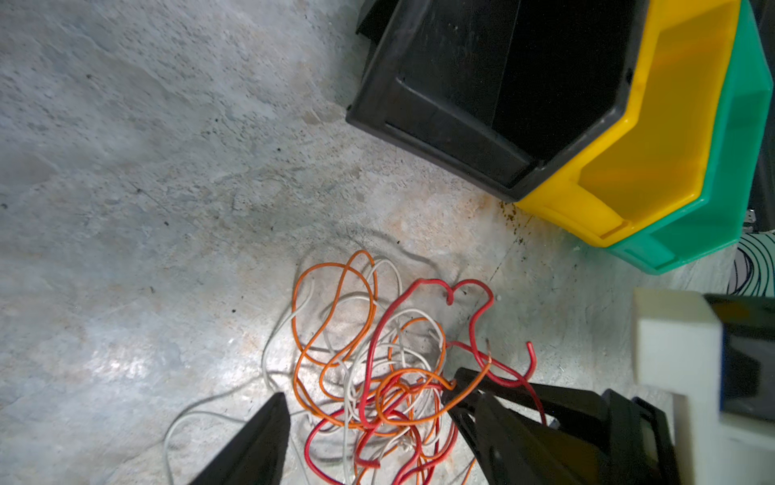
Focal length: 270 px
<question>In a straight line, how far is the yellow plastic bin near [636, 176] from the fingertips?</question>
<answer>25.7 cm.</answer>
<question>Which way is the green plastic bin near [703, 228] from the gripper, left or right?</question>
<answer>Right.</answer>
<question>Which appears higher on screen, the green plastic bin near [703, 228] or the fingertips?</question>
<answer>The green plastic bin near [703, 228].</answer>
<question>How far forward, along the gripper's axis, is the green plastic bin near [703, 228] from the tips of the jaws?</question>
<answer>17.7 cm.</answer>
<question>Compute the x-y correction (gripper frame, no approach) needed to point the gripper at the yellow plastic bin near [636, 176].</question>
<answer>20.4 cm to the right; 4.0 cm up.</answer>
